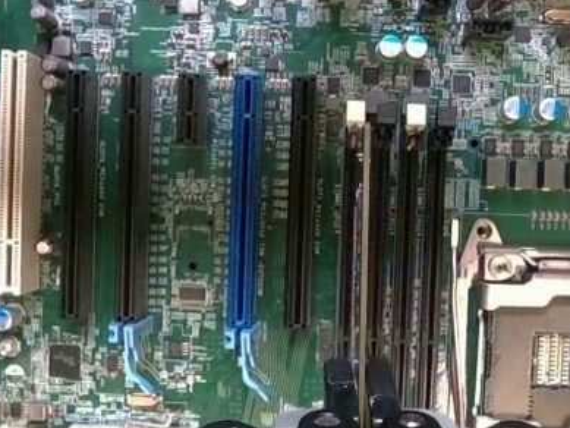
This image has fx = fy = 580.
| the green board at [211, 223] range from camera | 21.5 cm. |
| the spot at [73, 390] distance from lens | 21.9 cm. |
| measured distance the green board at [211, 223] to the spot at [374, 181] | 6.2 cm. |
| camera depth of the spot at [3, 191] | 20.4 cm. |
